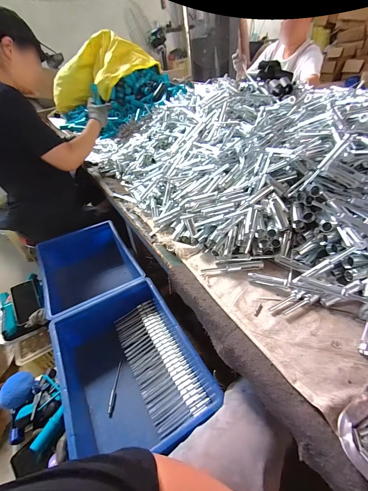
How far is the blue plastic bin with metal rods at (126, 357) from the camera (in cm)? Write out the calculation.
Opposite edges: (97, 300), (166, 454)
Physical span ≈ 43.5 cm
Apparent span = √((166 - 97)² + (454 - 300)²) = 169 px
Focal length ≈ 240 px
Distance from the camera = focal length × physical span / apparent span = 240 × 43.5 / 169 = 61.8 cm
